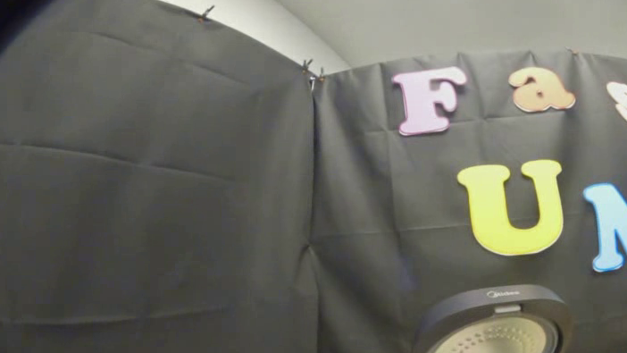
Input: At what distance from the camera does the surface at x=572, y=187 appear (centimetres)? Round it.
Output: 61
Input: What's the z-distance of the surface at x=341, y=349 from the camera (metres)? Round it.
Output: 0.82
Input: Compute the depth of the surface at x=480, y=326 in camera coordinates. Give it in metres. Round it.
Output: 0.27
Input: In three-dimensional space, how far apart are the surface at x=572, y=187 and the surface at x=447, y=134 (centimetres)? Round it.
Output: 48
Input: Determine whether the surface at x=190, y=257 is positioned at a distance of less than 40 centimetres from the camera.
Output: No.
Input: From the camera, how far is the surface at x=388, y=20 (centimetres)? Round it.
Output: 219
